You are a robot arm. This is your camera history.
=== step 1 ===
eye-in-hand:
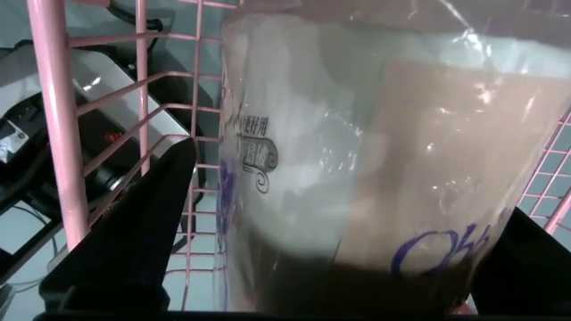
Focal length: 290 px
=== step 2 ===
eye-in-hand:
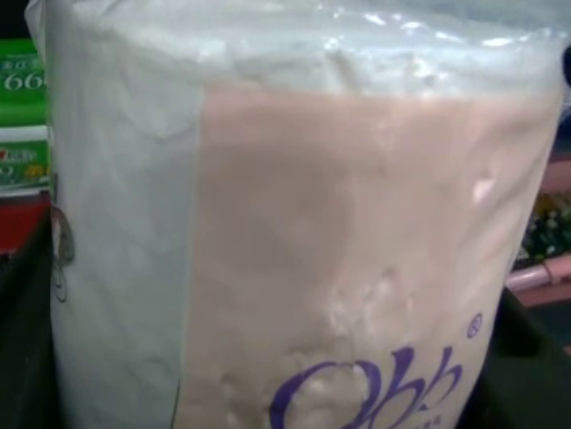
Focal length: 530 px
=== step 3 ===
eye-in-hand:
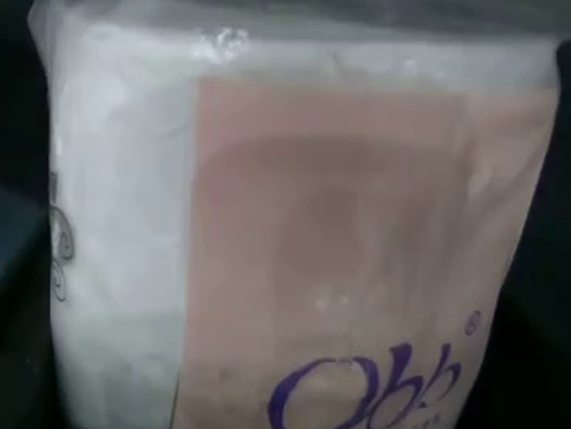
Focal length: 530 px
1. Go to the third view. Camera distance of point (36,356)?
7.8 centimeters
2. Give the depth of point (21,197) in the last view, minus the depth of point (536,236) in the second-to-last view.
-66.0 centimeters
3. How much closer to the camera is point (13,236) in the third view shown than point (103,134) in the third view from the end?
19.7 centimeters
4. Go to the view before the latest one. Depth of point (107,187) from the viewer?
6.5 centimeters
